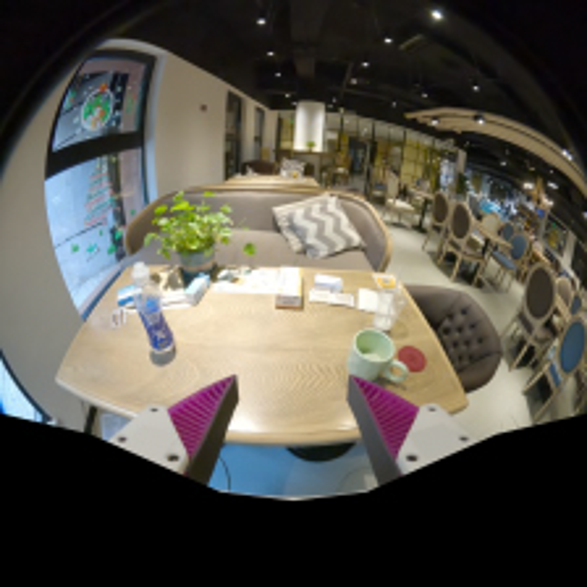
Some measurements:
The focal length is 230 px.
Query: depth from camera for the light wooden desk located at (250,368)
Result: Approximately 0.50 metres.
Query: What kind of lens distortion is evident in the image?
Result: Wide-angle fisheye distortion.
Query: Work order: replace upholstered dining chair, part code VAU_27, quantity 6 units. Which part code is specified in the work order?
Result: VAU_27
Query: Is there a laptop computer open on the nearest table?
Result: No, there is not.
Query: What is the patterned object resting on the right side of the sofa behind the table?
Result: A zigzag-patterned cushion.
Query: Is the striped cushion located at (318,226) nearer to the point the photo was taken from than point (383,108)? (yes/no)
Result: Yes.
